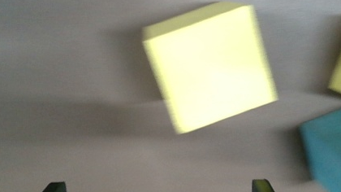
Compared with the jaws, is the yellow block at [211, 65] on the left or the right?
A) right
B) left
A) right
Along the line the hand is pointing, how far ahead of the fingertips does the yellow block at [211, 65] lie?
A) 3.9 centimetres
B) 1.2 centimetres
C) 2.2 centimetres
C) 2.2 centimetres
